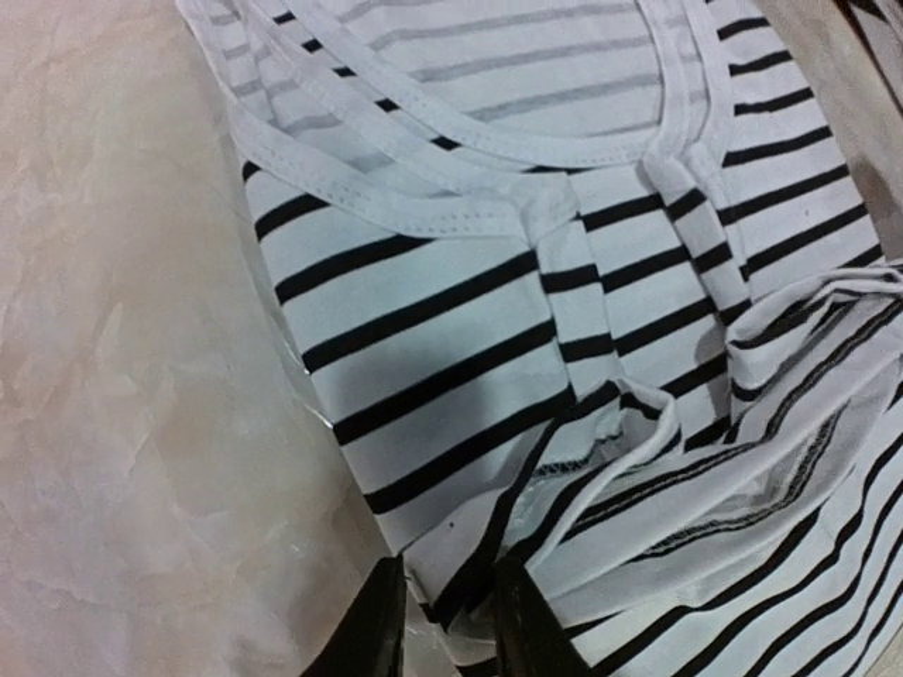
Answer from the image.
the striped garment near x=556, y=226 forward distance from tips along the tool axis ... 7 centimetres.
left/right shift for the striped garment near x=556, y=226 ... 3 centimetres right.
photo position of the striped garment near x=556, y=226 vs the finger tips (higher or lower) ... Higher.
